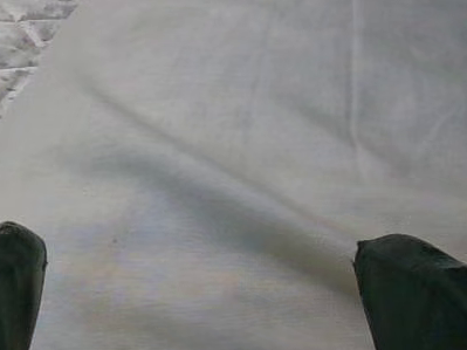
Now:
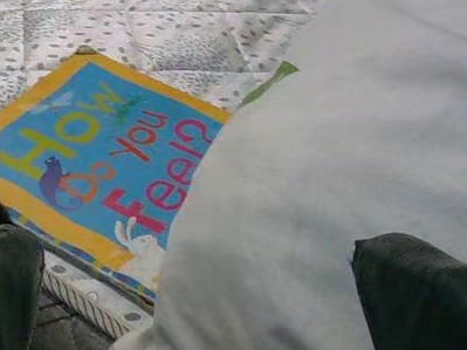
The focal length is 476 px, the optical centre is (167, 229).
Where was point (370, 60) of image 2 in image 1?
[61, 148]
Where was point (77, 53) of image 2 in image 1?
out of view
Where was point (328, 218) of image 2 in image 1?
out of view
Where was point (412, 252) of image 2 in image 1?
on the gripper
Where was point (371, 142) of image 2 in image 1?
[65, 254]
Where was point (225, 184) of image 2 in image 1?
out of view
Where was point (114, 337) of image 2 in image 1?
out of view
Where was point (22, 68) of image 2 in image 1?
out of view
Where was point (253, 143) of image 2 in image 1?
out of view
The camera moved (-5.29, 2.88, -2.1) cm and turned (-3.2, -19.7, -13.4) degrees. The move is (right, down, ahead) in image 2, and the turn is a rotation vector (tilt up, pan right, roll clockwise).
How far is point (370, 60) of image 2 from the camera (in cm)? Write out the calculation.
Same point in image 1: (61, 148)
Lens distortion: small
With the camera's turn undone = (61, 148) rotated by (3.2, 19.7, 13.4) degrees = (250, 118)
Shift in x = 250 - 370 = -120 px
Pixels from centre = 250 - 167 = 83 px
Depth = (focal length * move right - pixels from centre * move ahead) / shift = (476 * (-5.29) - 83 * (-2.1)) / (-120) = (-2518.04 - (-174.3)) / (-120) = -2343.74 / (-120) = 19.5 cm
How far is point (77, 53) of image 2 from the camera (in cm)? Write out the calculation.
Same point in image 1: out of view, so can't triangulate
Depth by eye ~ 40.8 cm
